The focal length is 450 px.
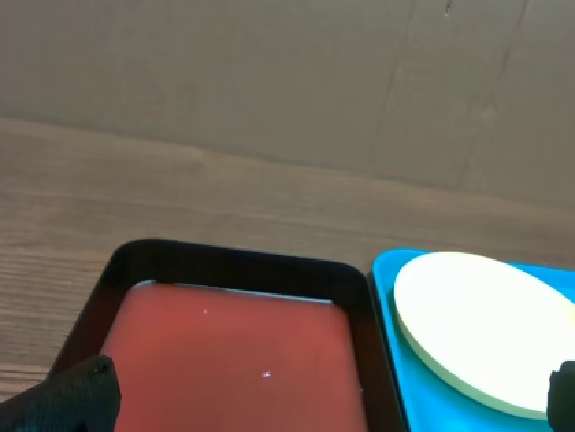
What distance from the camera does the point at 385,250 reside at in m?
0.46

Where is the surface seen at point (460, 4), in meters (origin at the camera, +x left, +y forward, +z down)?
(-0.208, 0.516, -0.254)

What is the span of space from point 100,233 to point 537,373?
1.260 ft

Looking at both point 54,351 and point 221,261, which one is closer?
point 54,351

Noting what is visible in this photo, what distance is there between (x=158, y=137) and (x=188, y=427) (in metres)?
0.41

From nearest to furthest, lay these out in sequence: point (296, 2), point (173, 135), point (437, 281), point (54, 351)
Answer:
point (54, 351), point (437, 281), point (296, 2), point (173, 135)

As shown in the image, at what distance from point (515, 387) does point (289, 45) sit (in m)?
0.44

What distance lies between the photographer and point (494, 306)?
0.39 metres

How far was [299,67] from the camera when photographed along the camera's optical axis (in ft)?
1.81

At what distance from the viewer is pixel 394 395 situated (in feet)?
0.88

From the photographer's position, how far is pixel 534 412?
0.29 m

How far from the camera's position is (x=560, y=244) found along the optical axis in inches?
21.40

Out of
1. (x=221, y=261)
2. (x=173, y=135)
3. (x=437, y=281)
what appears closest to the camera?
(x=221, y=261)

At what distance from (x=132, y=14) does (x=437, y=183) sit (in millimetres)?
444

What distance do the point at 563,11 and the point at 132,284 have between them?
57.6 cm

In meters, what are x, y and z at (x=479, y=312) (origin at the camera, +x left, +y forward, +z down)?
(-0.172, 0.381, 0.086)

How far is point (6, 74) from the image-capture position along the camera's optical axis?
555 millimetres

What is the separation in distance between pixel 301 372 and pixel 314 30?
1.307 ft

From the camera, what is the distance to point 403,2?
516mm

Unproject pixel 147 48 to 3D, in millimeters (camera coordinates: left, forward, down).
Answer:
(162, 541, -195)

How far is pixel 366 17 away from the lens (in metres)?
0.52

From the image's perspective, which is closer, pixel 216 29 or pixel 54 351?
pixel 54 351

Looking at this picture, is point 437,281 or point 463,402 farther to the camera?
point 437,281
